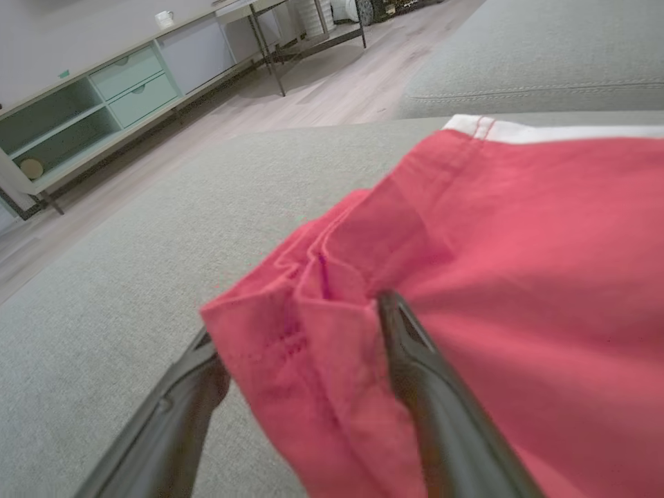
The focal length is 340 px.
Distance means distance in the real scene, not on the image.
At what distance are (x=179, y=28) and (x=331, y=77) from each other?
95.1cm

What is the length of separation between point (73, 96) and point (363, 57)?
1.63m

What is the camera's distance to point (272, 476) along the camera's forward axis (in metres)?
0.12

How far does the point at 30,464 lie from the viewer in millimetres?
168

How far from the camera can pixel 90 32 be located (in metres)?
1.84

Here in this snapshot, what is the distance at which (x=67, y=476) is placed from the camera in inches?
6.06

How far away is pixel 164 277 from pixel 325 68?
2269 mm

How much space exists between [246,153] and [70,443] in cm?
33.2

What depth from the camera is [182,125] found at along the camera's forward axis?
221.7 centimetres

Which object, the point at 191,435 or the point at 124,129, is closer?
the point at 191,435

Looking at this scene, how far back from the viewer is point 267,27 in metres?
2.61

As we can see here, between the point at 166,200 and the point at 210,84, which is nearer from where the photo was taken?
the point at 166,200

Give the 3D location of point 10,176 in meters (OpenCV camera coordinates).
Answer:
(-1.576, -0.366, 1.557)

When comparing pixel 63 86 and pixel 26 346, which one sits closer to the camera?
pixel 26 346

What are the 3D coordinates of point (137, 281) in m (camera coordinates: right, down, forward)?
(-0.152, 0.026, 0.256)

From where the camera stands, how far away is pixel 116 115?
1846mm

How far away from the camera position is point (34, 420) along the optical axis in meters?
0.19
